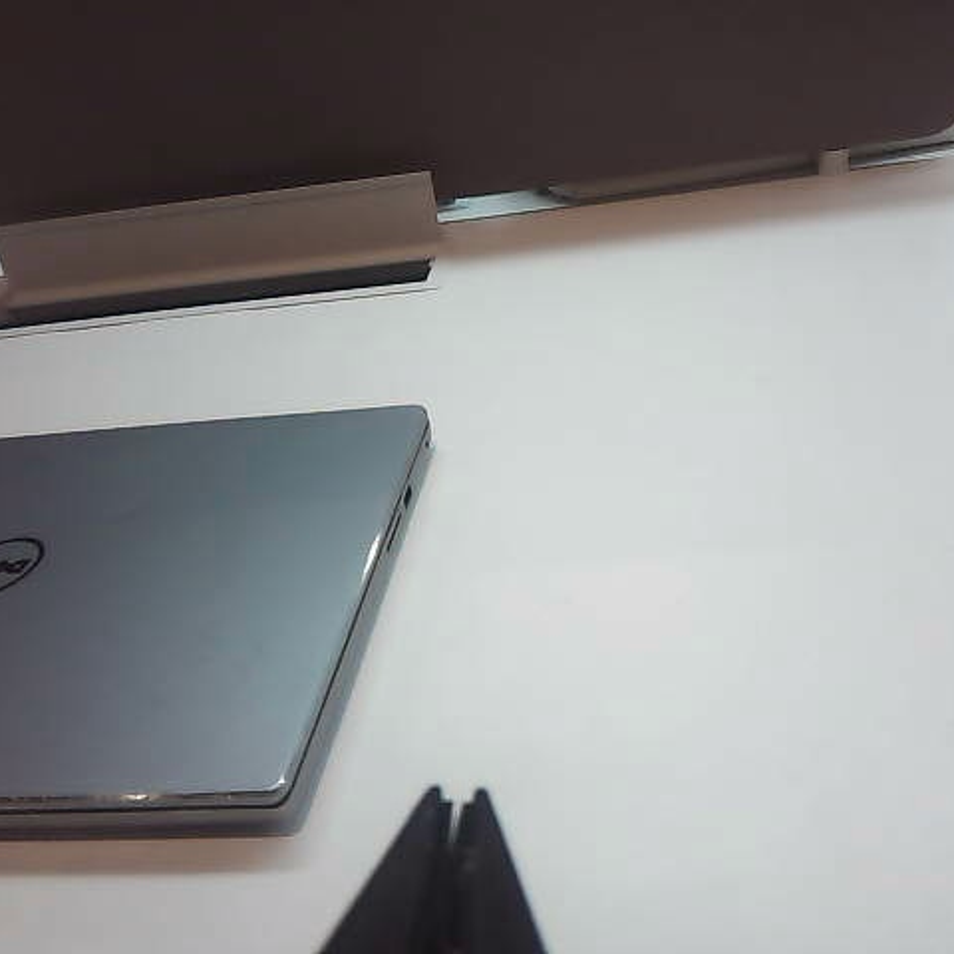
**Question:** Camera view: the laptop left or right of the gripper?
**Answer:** left

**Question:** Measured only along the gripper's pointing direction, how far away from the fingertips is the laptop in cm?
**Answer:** 20.1 centimetres

